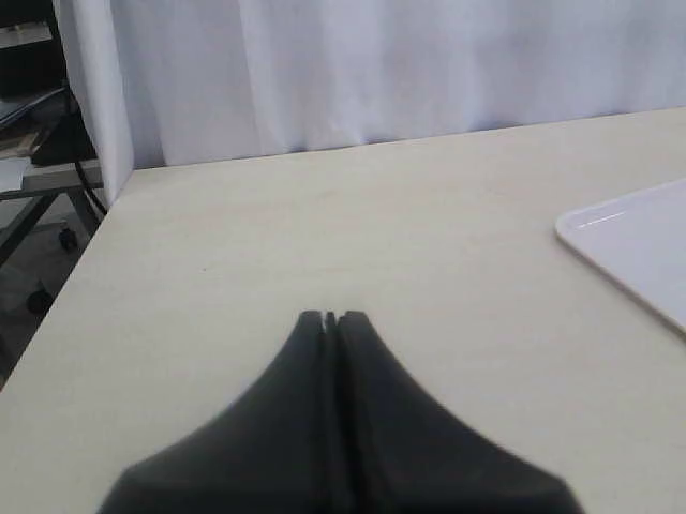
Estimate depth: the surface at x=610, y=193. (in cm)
51.5 cm
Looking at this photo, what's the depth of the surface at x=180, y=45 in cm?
61.5 cm
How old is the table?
Can't tell from the photo
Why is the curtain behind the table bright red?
The curtain isn't red; it's white.
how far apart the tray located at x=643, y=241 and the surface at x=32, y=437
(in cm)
47.6 cm
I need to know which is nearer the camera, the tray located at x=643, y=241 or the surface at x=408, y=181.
The tray located at x=643, y=241
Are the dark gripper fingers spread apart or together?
Together, or very nearly
